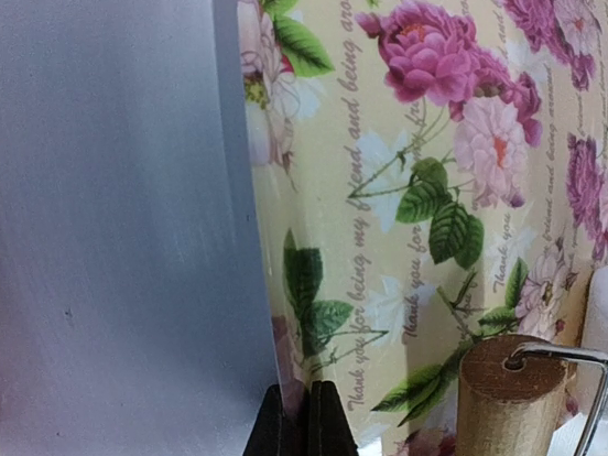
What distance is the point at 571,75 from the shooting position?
0.342 feet

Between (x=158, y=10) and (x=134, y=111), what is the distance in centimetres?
2.4

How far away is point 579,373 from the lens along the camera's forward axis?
132mm

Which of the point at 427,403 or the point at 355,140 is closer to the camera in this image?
the point at 355,140

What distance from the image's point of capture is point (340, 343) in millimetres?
96

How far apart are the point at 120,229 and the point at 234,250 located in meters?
0.027

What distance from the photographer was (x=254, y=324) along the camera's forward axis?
3.62 inches

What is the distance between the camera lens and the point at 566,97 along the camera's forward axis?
0.106 metres

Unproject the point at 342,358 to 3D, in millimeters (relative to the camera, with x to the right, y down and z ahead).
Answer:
(10, 35, 98)

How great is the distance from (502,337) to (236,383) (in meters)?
0.078

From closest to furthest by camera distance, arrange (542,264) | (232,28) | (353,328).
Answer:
(232,28)
(353,328)
(542,264)

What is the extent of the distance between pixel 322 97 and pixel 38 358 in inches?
3.80

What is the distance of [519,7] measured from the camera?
0.091 metres

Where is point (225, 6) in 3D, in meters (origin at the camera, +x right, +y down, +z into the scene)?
(-0.017, -0.049, 0.071)

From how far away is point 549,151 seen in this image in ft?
0.352

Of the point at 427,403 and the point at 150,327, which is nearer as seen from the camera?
the point at 150,327

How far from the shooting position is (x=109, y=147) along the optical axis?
0.239 ft

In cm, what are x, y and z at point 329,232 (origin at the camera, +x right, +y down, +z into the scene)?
(0.6, 0.1, 8.8)

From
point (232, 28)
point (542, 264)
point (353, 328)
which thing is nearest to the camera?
point (232, 28)

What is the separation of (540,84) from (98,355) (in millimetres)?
152

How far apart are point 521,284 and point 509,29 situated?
0.085 m

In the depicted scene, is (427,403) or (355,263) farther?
(427,403)

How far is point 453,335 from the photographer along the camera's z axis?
0.358 ft
